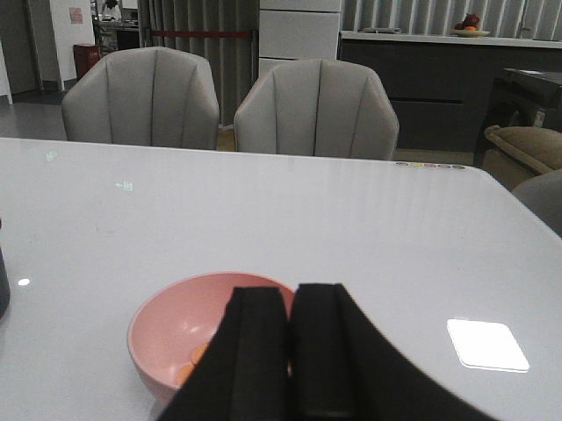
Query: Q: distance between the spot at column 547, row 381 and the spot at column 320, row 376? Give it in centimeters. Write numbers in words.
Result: thirty-seven centimetres
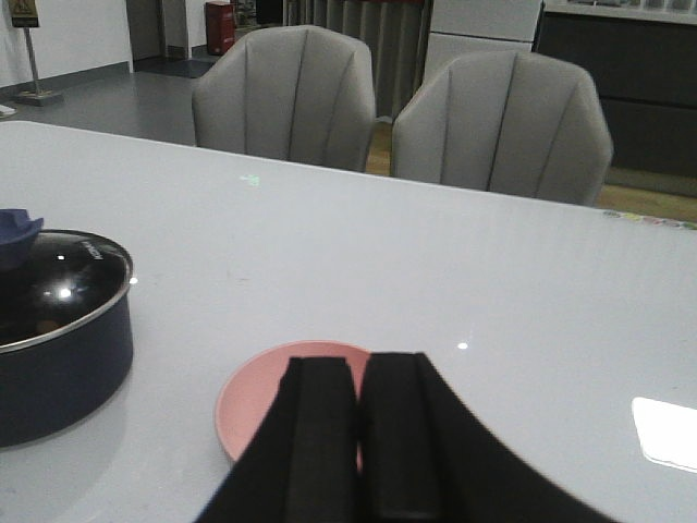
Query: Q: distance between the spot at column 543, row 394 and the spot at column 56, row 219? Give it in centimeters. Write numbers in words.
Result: sixty-two centimetres
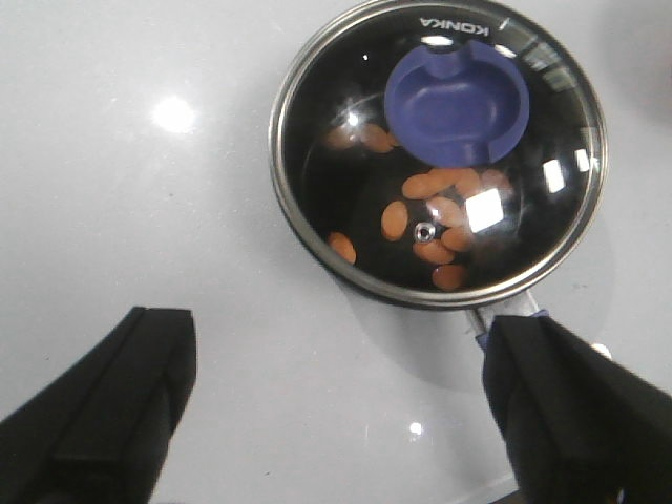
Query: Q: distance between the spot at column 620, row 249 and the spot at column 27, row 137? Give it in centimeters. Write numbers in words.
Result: forty-two centimetres
